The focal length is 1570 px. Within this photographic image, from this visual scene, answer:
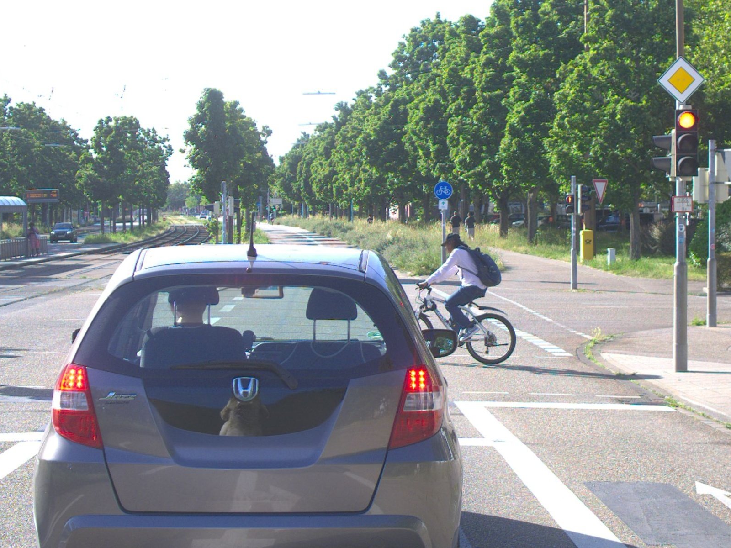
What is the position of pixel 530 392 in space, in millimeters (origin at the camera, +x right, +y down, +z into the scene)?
(1768, 1269, 16808)

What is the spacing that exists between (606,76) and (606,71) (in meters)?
1.94

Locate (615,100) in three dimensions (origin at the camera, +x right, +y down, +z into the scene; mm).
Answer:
(8503, -5860, 53304)

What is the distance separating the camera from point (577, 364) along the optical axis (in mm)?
20728

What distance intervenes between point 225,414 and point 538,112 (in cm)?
6063

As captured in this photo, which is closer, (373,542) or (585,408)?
(373,542)

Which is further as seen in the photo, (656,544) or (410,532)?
(656,544)

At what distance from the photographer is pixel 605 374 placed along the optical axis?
63.3 feet

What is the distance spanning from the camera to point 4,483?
992cm

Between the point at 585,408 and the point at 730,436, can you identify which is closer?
the point at 730,436

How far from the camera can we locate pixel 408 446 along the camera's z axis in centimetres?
590

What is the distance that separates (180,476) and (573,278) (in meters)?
44.4

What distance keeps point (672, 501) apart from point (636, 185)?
152 feet

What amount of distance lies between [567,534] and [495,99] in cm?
6783

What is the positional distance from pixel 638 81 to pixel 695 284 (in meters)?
11.2

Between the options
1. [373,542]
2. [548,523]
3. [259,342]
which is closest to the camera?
[373,542]

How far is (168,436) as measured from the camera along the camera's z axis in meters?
5.72

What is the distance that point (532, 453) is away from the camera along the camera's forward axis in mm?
11758

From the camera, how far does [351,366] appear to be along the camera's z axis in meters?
7.18

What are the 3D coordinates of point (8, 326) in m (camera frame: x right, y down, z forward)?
(-6.35, 0.92, 27.82)

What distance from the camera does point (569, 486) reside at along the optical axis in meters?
10.2

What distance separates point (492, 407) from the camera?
15.1 meters

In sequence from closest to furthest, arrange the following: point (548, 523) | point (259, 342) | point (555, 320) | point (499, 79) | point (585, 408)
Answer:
point (259, 342)
point (548, 523)
point (585, 408)
point (555, 320)
point (499, 79)
